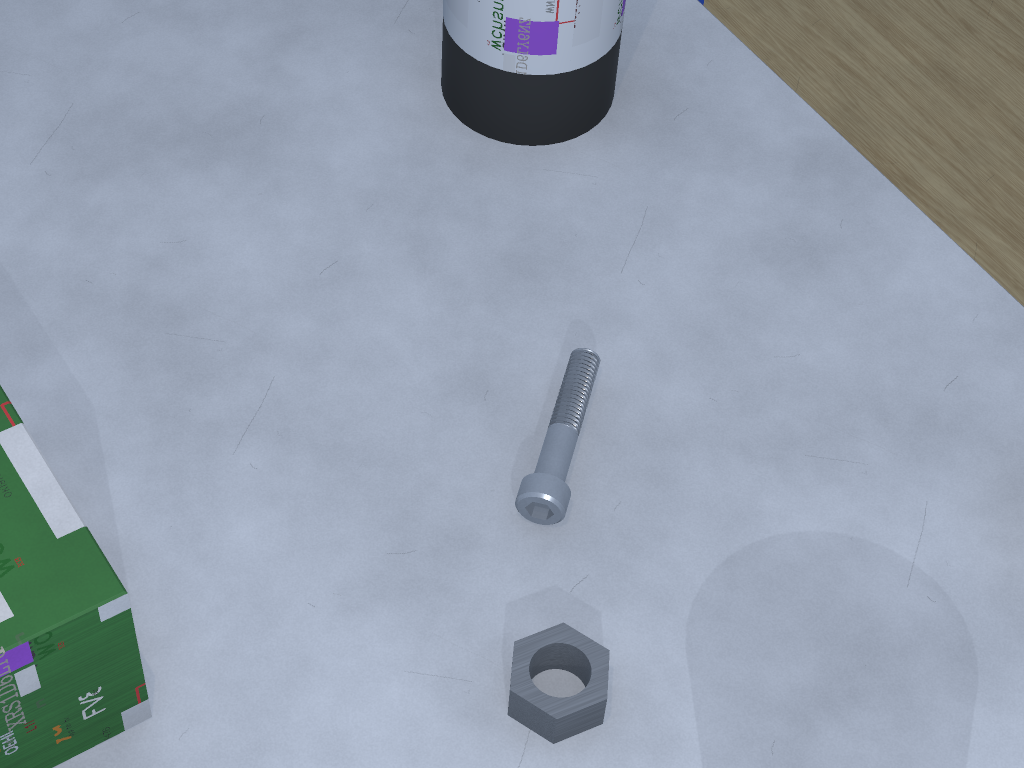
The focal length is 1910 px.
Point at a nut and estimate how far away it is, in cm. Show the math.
Position in the image: (566, 657)
Opposite edges: (554, 743), (564, 623)
Size in pixels = √((564 − 554)² + (743 − 623)²) = 120 px
Physical size ≈ 4.0 cm
Depth = focal length × physical size ÷ size in pixels = 1910 × 4.0 ÷ 120 = 63.7 cm
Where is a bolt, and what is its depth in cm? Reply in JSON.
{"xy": [559, 444], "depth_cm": 69.3}
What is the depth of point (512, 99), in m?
0.793
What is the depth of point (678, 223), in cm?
78.8
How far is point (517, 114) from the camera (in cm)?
79.9
